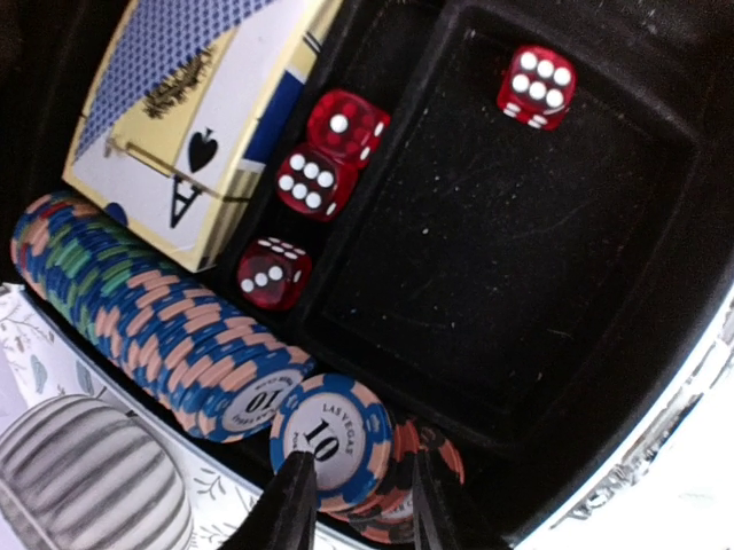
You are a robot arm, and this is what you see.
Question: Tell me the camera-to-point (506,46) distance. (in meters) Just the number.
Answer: 0.087

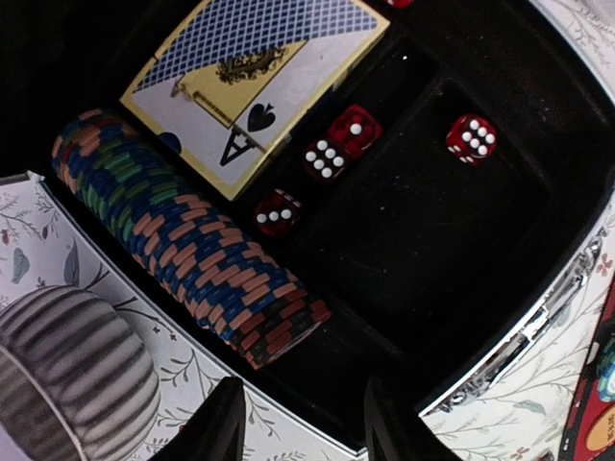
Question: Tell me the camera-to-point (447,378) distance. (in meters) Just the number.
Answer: 0.112

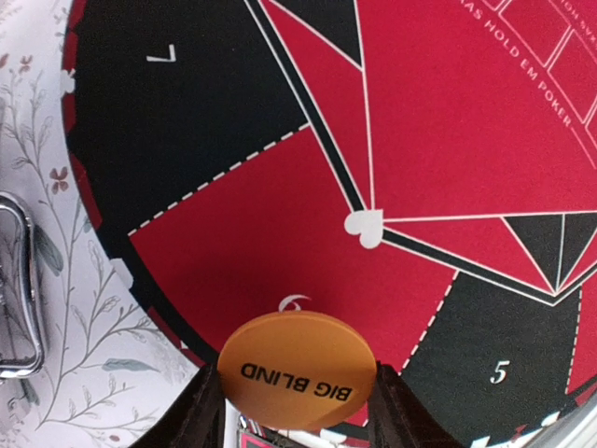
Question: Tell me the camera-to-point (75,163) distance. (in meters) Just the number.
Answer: 0.120

